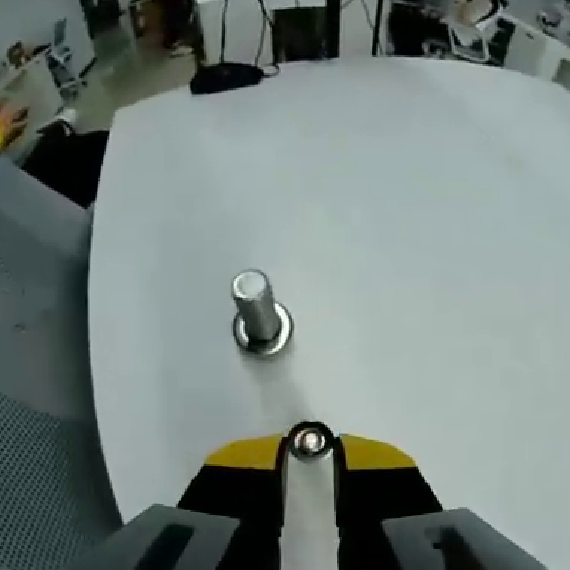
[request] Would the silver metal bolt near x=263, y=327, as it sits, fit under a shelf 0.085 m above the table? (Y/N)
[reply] Y.
